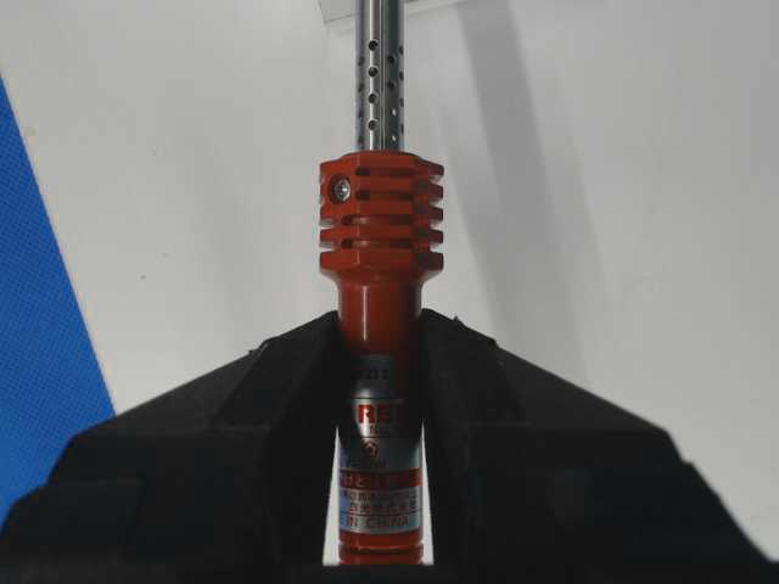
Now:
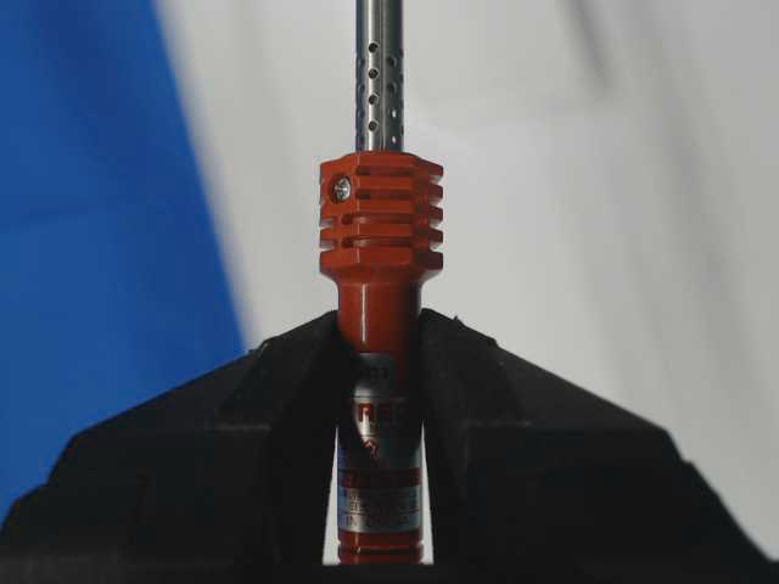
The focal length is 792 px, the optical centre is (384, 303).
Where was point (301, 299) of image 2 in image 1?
[136, 272]
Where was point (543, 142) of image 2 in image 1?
[451, 36]
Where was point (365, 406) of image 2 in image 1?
moved
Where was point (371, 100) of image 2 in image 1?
moved
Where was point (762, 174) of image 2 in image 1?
[749, 72]
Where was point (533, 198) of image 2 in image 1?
[439, 120]
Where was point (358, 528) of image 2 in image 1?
moved
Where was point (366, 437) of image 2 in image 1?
moved
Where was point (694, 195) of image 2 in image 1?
[656, 106]
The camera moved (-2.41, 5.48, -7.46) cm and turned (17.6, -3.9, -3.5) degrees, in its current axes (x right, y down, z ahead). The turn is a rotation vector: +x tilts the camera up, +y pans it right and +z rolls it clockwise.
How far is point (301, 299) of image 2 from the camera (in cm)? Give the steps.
In image 1: (136, 272)
Lens distortion: small
Without the rotation = (136, 272) rotated by (-17.6, 3.9, 3.5) degrees = (182, 505)
Parallax in y = 505 - 299 = 206 px
Pixels from centre = 505 - 303 = 202 px
Depth = (focal length * move down - pixels from centre * move ahead) / parallax = (792 * 5.48 - 202 * (-7.46)) / 206 = (4340.16 - (-1506.92)) / 206 = 5847.08 / 206 = 28.4 cm
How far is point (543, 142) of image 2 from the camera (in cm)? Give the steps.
In image 1: (451, 36)
Lens distortion: small
Without the rotation = (451, 36) rotated by (-17.6, 3.9, 3.5) degrees = (509, 294)
Parallax in y = 294 - 142 = 152 px
Pixels from centre = 294 - 303 = -9 px
Depth = (focal length * move down - pixels from centre * move ahead) / parallax = (792 * 5.48 - (-9) * (-7.46)) / 152 = (4340.16 - 67.14) / 152 = 4273.02 / 152 = 28.1 cm
